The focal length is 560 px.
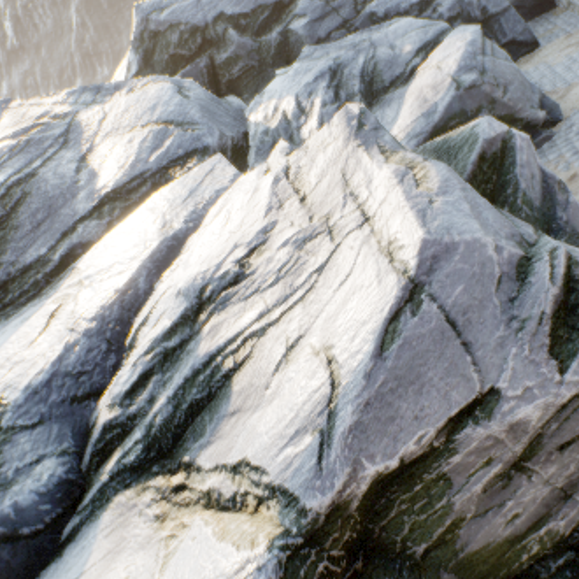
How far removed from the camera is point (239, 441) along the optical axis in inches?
170

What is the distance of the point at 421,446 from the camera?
11.1 ft

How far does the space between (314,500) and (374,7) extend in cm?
1611

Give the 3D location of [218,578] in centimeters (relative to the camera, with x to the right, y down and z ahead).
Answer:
(-41, 173, 340)

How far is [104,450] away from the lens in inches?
229

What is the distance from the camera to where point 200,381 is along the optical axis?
514cm

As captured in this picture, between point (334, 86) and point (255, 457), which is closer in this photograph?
point (255, 457)

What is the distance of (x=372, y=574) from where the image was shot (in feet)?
11.8

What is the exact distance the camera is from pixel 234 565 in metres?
3.38

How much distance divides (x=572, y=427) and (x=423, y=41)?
36.0 feet

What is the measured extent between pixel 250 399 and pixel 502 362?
2.04 meters

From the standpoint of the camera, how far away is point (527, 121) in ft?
34.6

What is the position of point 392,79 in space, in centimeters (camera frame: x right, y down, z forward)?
(229, -461, 1220)

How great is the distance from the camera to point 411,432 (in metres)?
3.36

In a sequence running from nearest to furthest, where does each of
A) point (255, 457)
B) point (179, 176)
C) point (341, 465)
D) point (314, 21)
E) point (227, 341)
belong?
1. point (341, 465)
2. point (255, 457)
3. point (227, 341)
4. point (179, 176)
5. point (314, 21)

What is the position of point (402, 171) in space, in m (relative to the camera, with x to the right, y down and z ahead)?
(0.98, -1.01, 4.74)

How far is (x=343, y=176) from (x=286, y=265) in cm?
104

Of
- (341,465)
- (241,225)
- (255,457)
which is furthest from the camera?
(241,225)

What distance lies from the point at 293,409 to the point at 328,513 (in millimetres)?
824

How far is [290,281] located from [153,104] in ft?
31.8

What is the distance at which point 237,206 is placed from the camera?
6514 mm

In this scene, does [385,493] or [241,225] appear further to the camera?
[241,225]

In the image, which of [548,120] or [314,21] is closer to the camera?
[548,120]
